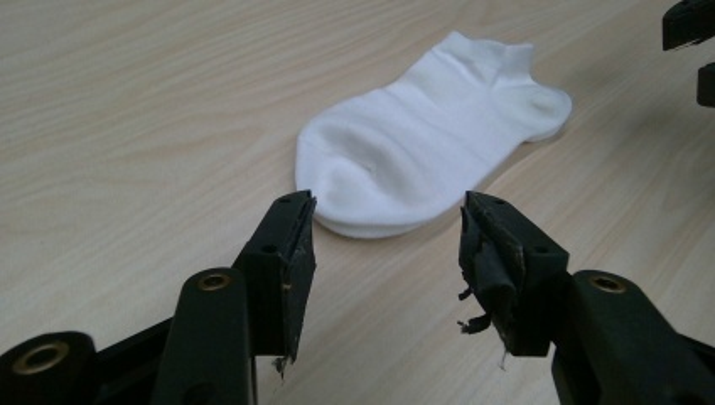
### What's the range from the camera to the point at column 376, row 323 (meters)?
Somewhere near 0.153 meters.

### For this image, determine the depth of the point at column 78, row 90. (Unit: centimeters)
The point at column 78, row 90 sits about 19.2 centimeters away.

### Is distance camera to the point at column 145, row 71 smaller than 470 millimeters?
Yes

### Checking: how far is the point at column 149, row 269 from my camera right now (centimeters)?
The camera is 15.0 centimeters from the point at column 149, row 269.

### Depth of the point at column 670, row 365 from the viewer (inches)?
I'd say 2.0 inches.

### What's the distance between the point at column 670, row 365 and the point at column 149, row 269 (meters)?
About 0.163 meters apart.

